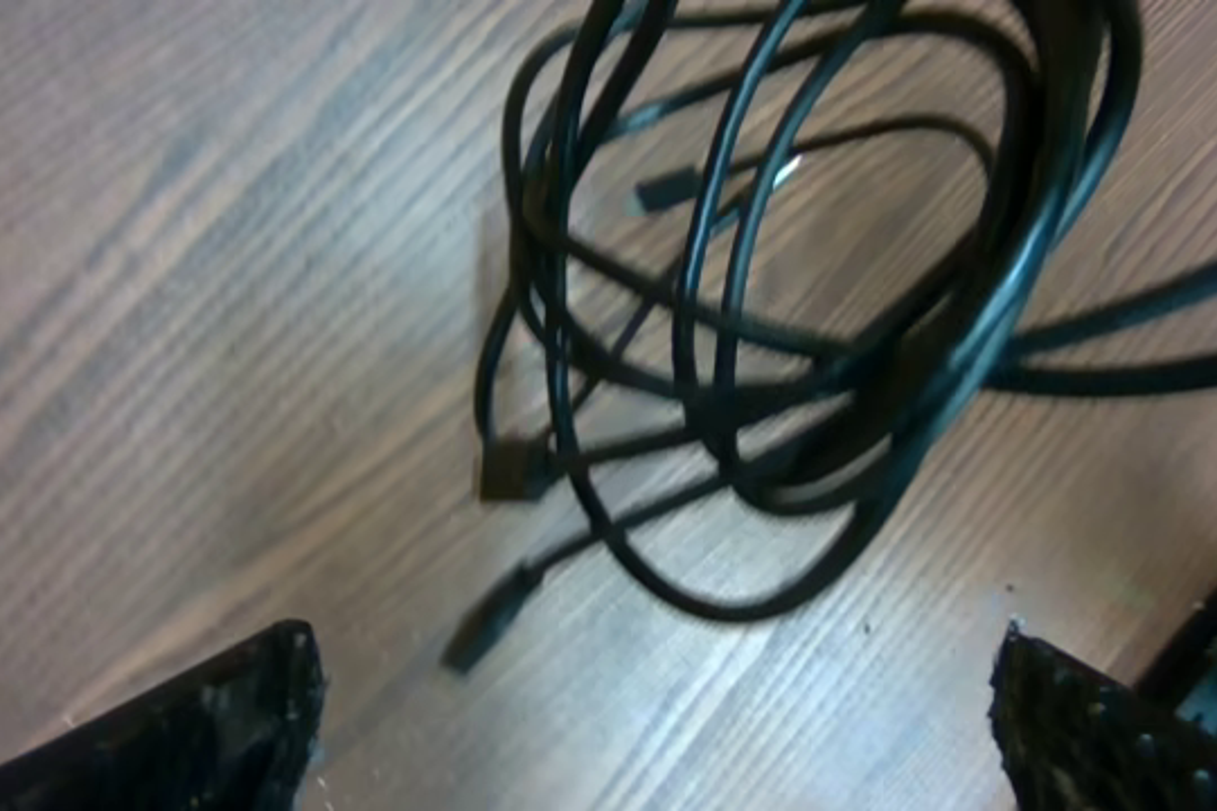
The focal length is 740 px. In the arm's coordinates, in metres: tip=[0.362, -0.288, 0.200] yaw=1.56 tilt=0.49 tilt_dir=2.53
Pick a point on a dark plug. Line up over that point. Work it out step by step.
Dark plug: at (494, 611)
Spot straight below the gripper: (518, 462)
Offset right in the picture ≈ -0.010 m
Offset up in the picture ≈ -0.060 m
Picture right, in the arm's axes = (cos(yaw), sin(yaw)) = (cos(1.56), sin(1.56)) = (0.011, 1.000)
Picture up, in the arm's axes = (-sin(yaw), cos(yaw)) = (-1.000, 0.011)
Move = offset right · picture right + offset up · picture up = -0.010 · (0.011, 1.000) + (-0.060) · (-1.000, 0.011) = (0.060, -0.011) m
Goal = tip + move = (0.362, -0.288) + (0.060, -0.011) = (0.422, -0.299) m
Distance to move = √(0.060² + (-0.011)²) = 0.061 m
Lined up to begin with (within 0.02 m)? 0.061 ≥ 0.02, so no
